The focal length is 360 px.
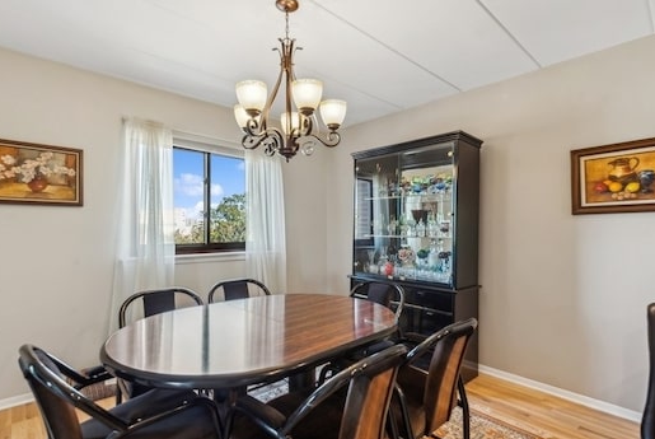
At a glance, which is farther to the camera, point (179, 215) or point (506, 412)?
point (179, 215)

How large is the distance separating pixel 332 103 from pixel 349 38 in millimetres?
626

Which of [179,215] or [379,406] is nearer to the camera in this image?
[379,406]

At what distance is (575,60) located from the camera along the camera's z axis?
2.69 m

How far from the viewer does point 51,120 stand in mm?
2627

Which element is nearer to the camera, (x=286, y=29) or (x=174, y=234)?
(x=286, y=29)

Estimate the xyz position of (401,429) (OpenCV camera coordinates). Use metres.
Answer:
(0.31, 0.89, 1.55)

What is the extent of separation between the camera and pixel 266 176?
383 cm

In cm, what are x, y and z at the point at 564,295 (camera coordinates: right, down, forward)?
(178, 57, 277)

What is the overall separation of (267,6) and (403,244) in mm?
2454

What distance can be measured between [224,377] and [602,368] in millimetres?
2668

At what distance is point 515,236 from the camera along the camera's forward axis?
119 inches

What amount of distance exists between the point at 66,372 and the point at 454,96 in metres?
3.50

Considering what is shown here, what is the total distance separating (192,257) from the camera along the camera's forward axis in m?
3.37

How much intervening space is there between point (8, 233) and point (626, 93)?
4.40m

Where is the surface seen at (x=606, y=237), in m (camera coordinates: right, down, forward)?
(1.96, 0.12, 2.59)

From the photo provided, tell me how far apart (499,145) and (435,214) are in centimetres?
79

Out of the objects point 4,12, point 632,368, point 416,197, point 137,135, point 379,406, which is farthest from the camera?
point 416,197

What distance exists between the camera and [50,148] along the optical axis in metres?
2.60

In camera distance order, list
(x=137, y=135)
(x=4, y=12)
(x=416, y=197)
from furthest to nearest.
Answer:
1. (x=416, y=197)
2. (x=137, y=135)
3. (x=4, y=12)

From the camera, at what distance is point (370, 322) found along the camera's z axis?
78.5 inches

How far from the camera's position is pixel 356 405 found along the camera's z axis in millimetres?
1154

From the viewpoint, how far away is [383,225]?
3.82 metres
